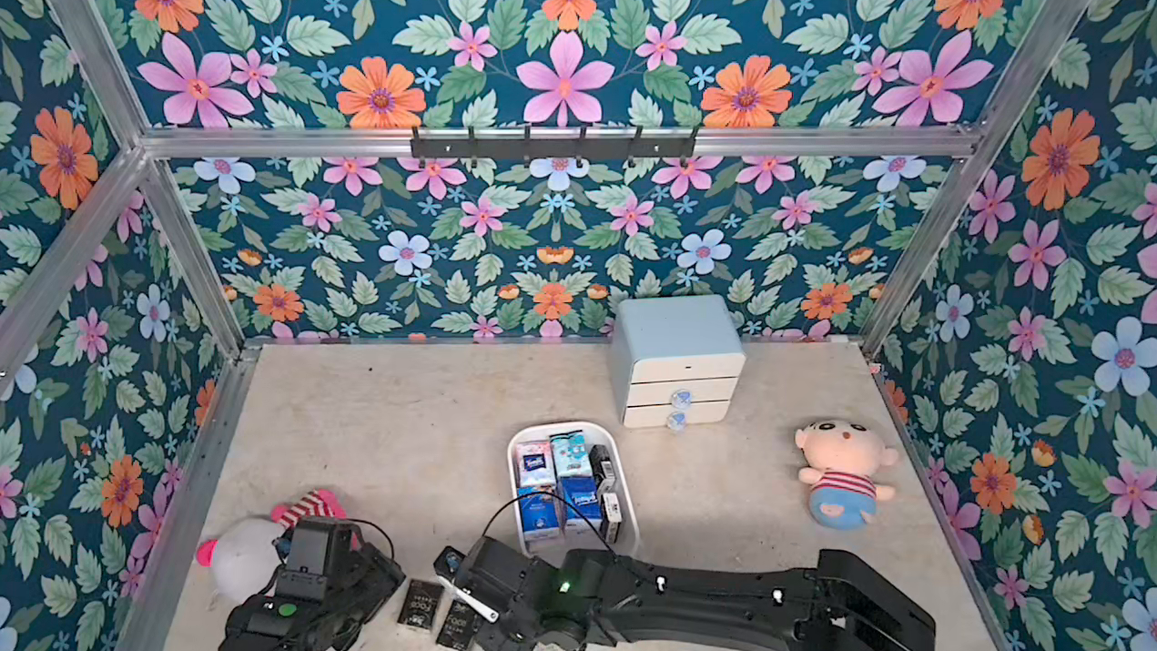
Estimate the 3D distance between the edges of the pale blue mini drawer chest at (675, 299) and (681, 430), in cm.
21.0
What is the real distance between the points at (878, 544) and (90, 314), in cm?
114.5
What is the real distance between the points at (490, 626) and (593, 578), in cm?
18.9
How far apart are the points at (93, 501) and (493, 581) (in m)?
0.598
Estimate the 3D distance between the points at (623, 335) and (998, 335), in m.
0.526
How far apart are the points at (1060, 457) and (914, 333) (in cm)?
35.6
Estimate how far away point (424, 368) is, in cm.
119.4
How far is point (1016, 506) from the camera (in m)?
0.922
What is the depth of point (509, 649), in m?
0.741
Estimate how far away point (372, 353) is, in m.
1.230
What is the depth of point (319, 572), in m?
0.656
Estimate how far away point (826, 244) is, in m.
1.105
